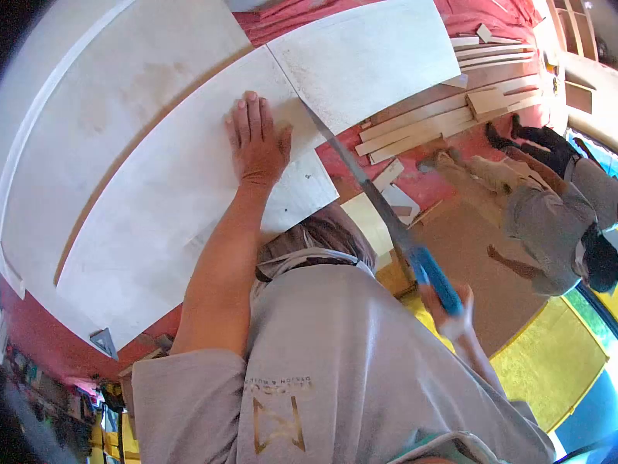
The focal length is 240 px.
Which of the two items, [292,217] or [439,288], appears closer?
[439,288]

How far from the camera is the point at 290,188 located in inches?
21.75

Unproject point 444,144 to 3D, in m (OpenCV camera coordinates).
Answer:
(0.951, -0.639, 1.415)

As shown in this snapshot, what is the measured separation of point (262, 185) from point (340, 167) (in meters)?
1.039

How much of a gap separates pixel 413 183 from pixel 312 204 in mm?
1283

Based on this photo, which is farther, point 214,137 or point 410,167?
point 410,167

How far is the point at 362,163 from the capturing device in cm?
142.2

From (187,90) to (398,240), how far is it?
1.701 metres

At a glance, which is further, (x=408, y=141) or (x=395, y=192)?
(x=395, y=192)

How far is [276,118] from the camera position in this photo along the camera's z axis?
42.8 centimetres

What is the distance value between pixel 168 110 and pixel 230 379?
0.467 meters

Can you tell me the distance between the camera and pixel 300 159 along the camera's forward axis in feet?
1.716

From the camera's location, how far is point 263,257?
0.581 meters

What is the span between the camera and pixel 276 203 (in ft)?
1.855

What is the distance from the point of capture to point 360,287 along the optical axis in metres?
0.352

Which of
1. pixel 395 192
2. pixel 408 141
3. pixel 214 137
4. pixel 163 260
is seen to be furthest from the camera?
pixel 395 192

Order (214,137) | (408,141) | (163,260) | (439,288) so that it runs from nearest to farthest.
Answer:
(439,288)
(214,137)
(163,260)
(408,141)

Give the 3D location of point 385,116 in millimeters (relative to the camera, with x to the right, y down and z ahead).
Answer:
(453, -717, 1287)

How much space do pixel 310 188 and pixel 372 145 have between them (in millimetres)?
977

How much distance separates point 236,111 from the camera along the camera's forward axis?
40.3 cm

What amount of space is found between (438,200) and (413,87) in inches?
58.42

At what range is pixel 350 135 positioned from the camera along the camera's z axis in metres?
1.301

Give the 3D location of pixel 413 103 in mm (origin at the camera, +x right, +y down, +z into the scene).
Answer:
(649, -838, 1265)
